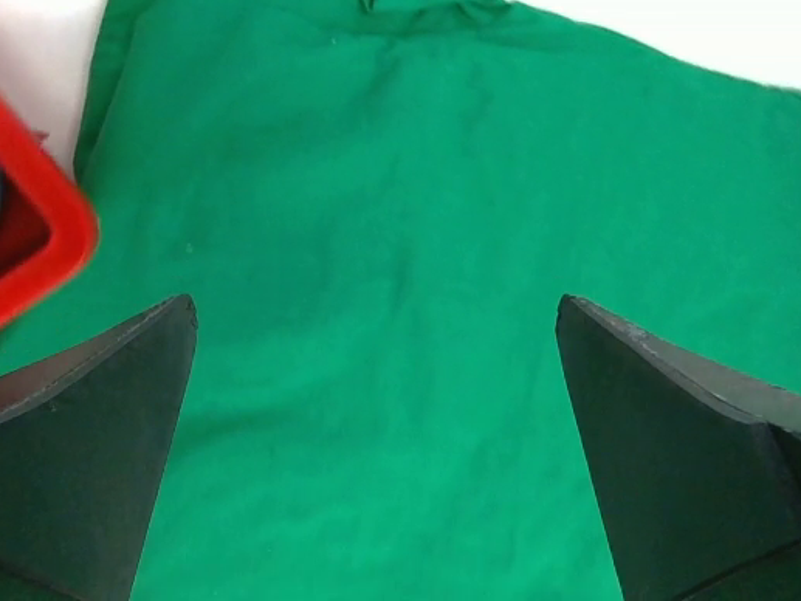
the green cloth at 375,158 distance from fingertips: 16.2 cm
